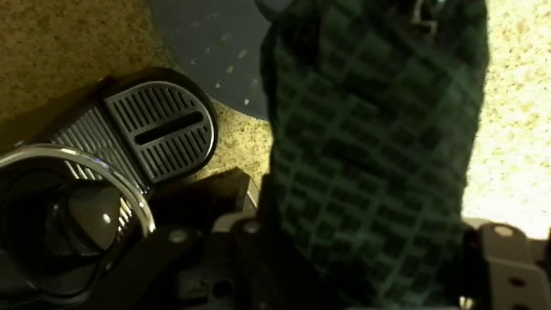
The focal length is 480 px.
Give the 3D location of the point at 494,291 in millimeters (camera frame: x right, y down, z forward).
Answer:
(42, 26, 96)

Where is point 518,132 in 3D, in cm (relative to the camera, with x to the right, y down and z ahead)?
(21.9, -2.0, 45.2)

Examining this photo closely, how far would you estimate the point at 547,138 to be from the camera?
45.3cm

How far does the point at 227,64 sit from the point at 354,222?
25.9cm

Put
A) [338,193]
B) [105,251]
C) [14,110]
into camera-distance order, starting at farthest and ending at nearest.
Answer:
[14,110] > [105,251] > [338,193]

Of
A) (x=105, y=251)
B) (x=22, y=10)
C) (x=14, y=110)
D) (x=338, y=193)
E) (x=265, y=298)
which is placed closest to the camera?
(x=265, y=298)

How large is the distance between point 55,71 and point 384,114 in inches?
16.41

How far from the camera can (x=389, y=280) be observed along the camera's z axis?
4.60 inches

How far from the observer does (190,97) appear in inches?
15.38

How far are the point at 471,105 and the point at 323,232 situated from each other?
43 millimetres

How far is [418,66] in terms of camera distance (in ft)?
0.345

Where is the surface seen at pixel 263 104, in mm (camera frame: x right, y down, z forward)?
(-9, -38, 365)

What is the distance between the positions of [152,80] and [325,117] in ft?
0.993

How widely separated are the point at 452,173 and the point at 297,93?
0.040 metres

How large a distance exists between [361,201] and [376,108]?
2.2 centimetres

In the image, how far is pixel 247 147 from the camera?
18.54 inches

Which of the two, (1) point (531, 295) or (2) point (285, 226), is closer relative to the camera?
(1) point (531, 295)

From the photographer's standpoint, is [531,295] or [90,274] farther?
[90,274]

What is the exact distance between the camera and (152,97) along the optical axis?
1.289 feet

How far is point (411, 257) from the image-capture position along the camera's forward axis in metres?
0.116

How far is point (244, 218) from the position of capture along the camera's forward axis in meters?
0.129

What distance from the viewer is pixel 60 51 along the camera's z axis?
439 mm

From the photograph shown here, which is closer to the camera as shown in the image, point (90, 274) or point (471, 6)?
point (471, 6)
